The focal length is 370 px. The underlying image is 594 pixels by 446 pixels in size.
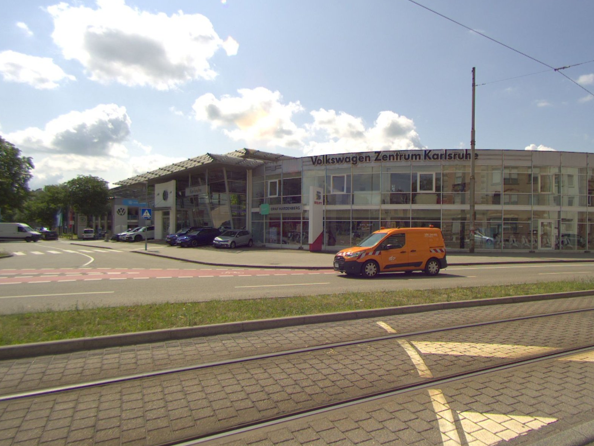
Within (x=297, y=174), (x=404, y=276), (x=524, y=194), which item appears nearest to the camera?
(x=404, y=276)

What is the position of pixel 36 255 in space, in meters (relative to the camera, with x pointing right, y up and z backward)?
(-14.85, -1.78, -21.98)

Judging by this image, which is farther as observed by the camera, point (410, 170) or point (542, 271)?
point (410, 170)

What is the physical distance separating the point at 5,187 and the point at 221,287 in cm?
6573

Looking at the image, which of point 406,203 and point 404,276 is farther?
point 406,203

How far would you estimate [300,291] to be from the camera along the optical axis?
30.4 feet

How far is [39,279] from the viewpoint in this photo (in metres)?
11.7

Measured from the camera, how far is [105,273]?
13159 millimetres

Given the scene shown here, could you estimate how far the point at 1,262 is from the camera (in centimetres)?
1745

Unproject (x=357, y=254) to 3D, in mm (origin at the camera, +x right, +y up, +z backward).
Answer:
(2195, -1113, -13308)

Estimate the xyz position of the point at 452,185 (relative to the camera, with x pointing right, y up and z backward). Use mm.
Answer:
(12555, 2930, -29297)

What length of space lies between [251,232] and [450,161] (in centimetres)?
1845

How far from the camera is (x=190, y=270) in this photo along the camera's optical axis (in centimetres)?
1478

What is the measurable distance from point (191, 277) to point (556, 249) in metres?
25.3

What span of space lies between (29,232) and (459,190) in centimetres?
5508

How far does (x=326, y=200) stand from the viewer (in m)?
31.8

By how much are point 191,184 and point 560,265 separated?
30697 millimetres

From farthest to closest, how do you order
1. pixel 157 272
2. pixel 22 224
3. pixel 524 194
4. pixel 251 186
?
pixel 22 224
pixel 251 186
pixel 524 194
pixel 157 272

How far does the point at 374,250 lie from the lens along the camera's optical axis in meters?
13.2

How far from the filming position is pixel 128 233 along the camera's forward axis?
141 ft

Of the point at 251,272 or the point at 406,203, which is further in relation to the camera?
the point at 406,203

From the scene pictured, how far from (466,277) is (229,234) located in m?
21.9

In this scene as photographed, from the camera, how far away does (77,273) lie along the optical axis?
13.3 m
